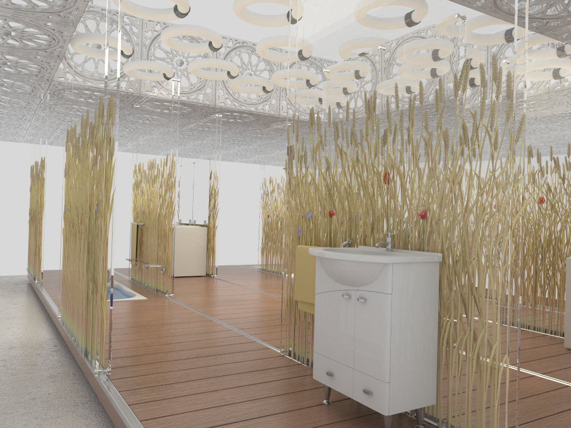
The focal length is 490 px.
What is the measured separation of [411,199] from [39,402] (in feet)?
8.11

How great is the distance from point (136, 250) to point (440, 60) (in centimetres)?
542

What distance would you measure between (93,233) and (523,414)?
8.74ft

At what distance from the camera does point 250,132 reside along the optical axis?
10.6m

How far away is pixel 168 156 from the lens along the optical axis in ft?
19.3

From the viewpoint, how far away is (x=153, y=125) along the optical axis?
6.49 meters

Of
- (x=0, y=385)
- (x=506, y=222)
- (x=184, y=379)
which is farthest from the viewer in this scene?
(x=0, y=385)

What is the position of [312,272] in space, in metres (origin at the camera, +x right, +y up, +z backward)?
(0.17, -0.36, -3.03)

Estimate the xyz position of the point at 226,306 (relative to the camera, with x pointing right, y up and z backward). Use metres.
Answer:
(-0.65, -1.01, -5.41)

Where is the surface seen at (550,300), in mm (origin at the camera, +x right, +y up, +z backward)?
(2364, -770, -4418)

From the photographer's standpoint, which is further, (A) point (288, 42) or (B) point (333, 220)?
(A) point (288, 42)

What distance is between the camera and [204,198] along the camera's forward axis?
8.14 m

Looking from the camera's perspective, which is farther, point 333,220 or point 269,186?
point 269,186

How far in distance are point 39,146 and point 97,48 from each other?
13.6 feet

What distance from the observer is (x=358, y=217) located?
9.32 ft

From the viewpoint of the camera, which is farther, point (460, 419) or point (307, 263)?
point (307, 263)

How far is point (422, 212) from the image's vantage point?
2425 millimetres

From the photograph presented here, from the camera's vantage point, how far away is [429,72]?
7.92 feet

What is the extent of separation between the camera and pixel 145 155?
675 cm

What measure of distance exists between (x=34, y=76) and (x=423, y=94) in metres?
5.98

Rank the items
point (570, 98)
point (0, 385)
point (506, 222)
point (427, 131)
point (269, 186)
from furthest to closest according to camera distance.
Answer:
point (269, 186)
point (570, 98)
point (0, 385)
point (427, 131)
point (506, 222)

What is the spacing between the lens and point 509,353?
2.08 meters

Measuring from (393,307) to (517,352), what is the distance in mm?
525
